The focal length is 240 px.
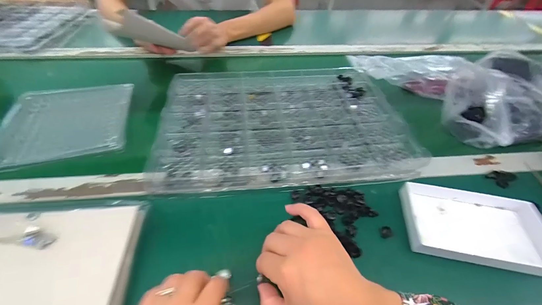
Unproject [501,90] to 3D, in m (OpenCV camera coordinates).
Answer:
(0.366, -0.099, 0.385)

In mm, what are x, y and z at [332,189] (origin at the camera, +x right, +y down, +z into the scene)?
(97, 59, 381)

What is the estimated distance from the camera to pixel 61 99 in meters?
0.52

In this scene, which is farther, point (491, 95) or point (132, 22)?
point (132, 22)

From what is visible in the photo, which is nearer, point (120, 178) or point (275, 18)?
point (120, 178)

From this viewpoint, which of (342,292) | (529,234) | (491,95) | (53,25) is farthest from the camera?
(53,25)

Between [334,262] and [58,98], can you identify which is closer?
[334,262]

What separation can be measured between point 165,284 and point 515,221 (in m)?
0.49

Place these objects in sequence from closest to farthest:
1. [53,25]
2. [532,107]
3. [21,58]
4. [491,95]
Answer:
[491,95] → [532,107] → [21,58] → [53,25]

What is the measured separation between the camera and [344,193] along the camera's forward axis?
14.62 inches

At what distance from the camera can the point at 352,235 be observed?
1.106ft

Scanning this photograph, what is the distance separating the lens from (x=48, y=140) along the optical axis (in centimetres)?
45.7

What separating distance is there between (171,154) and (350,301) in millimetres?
327

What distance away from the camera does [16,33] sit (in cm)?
69.7

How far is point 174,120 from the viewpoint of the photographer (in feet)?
1.50

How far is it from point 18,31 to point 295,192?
3.051ft

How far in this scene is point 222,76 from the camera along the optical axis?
1.856 feet

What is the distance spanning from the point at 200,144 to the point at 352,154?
10.31 inches

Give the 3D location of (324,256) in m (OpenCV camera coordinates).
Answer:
(0.048, 0.092, 0.215)

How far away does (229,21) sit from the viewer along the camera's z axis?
2.345 ft

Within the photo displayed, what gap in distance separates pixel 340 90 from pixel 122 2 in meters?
0.82

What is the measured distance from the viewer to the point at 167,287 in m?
0.23

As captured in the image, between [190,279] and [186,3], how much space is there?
41.72 inches
